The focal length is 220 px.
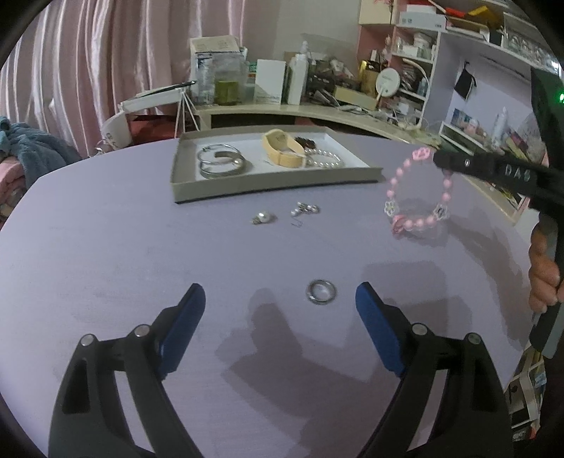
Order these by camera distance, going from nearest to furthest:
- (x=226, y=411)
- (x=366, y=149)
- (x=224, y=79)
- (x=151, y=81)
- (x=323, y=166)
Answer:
(x=226, y=411) < (x=323, y=166) < (x=366, y=149) < (x=224, y=79) < (x=151, y=81)

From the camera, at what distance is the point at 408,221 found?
0.635ft

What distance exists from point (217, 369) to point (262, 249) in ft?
0.36

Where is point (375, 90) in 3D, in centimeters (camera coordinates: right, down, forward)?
(49.7, -73.5, 88.9)

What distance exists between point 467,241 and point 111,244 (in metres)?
0.46

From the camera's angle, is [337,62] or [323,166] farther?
[337,62]

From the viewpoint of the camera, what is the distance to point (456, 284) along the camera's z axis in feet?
0.58

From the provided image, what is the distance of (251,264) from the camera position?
17.9 cm

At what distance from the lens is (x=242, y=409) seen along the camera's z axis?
0.10 m

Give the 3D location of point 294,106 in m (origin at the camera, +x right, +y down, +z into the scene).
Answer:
(0.053, -0.491, 0.763)

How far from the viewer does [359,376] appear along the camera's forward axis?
0.12 m

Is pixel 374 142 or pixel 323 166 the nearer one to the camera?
pixel 323 166

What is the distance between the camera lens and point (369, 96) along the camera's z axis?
920mm

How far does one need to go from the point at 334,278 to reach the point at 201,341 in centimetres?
11.7

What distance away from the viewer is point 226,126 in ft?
2.33

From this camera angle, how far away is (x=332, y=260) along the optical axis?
191 millimetres

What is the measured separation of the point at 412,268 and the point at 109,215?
35.1 cm

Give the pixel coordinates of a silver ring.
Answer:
(320, 291)
